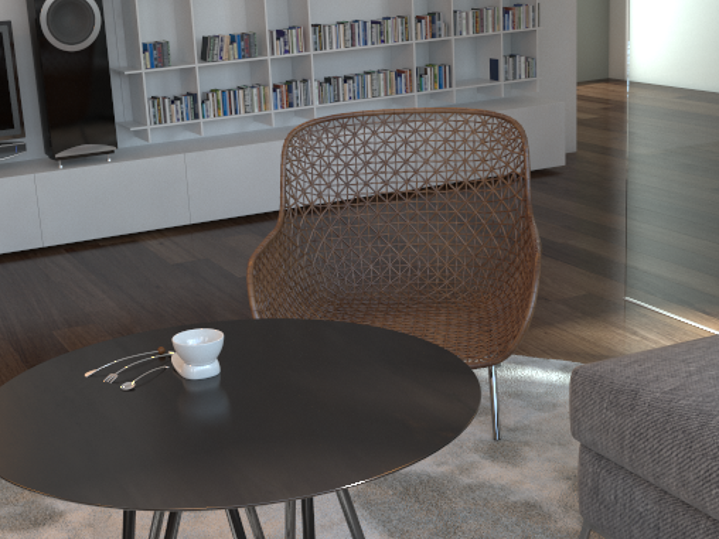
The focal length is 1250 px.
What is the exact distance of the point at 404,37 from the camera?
5.78m

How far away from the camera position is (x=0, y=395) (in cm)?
214

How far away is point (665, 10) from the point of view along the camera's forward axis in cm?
370

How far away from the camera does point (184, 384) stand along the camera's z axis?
2156 mm

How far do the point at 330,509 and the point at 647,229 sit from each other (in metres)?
1.70

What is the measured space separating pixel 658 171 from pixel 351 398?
6.79ft

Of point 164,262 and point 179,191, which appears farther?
point 179,191

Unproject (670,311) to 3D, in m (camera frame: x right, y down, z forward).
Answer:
(0.95, 0.13, 3.90)

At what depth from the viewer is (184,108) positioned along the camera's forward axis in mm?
5380

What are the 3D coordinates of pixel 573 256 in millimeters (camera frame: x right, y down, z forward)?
(779, -45, 4614)

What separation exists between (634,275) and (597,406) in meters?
1.81

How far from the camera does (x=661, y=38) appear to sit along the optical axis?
12.2 feet

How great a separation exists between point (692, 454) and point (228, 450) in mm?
766

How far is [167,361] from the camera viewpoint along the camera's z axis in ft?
7.46

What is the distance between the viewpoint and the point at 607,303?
4051 millimetres

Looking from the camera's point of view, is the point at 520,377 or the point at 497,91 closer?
the point at 520,377

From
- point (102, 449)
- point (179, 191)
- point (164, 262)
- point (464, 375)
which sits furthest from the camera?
point (179, 191)

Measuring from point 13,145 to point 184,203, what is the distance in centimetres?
75

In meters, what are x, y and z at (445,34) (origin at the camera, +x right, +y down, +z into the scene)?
(0.39, -1.09, 5.87)

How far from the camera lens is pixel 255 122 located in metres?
5.76

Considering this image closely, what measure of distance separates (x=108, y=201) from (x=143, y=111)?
441mm

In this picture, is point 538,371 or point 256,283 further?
point 538,371

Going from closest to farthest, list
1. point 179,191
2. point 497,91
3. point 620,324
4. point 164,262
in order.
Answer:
point 620,324
point 164,262
point 179,191
point 497,91
